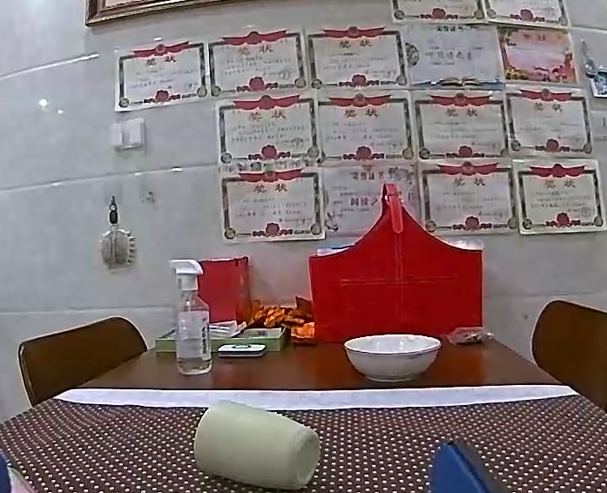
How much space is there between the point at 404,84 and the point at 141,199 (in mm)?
814

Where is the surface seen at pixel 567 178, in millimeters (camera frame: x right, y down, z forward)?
(762, -207, 1409)

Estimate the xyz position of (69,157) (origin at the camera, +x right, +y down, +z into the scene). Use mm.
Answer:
(-702, -285, 1518)

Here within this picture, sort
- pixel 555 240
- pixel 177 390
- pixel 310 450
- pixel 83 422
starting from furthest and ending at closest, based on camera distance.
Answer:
pixel 555 240, pixel 177 390, pixel 83 422, pixel 310 450

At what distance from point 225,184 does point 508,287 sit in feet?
2.740

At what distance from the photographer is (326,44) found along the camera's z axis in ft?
4.784

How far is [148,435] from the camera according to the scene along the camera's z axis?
636 millimetres

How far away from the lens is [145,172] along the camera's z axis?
1.500 m

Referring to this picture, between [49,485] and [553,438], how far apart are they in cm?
56.9

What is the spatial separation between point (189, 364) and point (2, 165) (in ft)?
3.454

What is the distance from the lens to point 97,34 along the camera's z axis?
1.507 meters

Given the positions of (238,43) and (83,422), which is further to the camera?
(238,43)

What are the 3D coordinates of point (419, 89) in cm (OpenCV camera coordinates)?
(33.0, -43.8, 144.0)

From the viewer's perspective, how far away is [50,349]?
38.29 inches

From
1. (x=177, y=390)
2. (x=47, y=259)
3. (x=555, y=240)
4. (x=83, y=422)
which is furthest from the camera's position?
(x=47, y=259)

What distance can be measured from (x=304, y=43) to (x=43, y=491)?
1.332 m

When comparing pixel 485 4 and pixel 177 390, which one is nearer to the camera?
pixel 177 390

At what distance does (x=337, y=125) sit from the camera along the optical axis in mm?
1459

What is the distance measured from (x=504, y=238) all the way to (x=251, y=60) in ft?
2.818

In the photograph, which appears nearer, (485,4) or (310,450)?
(310,450)

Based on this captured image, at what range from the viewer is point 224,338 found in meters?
1.198

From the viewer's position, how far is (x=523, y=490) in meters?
0.441

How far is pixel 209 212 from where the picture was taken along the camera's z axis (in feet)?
4.874
